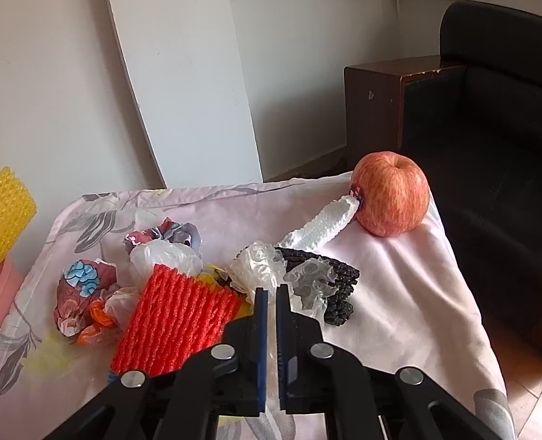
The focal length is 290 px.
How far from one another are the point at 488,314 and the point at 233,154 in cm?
79.0

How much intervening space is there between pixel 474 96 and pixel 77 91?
1189 mm

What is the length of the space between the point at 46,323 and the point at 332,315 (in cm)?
30.0

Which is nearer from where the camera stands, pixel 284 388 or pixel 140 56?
pixel 284 388

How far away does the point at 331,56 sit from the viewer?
1.05 m

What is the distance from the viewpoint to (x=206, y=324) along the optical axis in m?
0.17

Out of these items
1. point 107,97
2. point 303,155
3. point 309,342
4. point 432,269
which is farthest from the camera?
point 303,155

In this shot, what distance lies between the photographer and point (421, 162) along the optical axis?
0.65 meters

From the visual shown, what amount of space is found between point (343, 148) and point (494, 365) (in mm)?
1297

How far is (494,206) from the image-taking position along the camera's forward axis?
486 millimetres

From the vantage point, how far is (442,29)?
770 mm

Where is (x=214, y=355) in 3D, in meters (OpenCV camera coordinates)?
(-0.016, 0.039, 0.075)

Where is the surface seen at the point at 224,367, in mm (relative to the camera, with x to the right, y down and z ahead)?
(-13, 41, 72)

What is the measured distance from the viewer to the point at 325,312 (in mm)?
191

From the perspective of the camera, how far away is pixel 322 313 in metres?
0.18

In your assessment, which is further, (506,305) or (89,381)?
(506,305)

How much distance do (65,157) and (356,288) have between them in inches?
29.21

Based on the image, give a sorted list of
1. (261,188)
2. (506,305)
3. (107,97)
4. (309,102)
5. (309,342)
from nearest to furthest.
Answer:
(309,342) < (261,188) < (506,305) < (107,97) < (309,102)

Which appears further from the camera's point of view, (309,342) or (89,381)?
(89,381)

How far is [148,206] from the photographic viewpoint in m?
0.36

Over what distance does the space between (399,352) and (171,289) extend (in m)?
0.17

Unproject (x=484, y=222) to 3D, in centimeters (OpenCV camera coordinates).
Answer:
(44.6, 0.5, 48.5)

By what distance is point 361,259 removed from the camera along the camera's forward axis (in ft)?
0.84
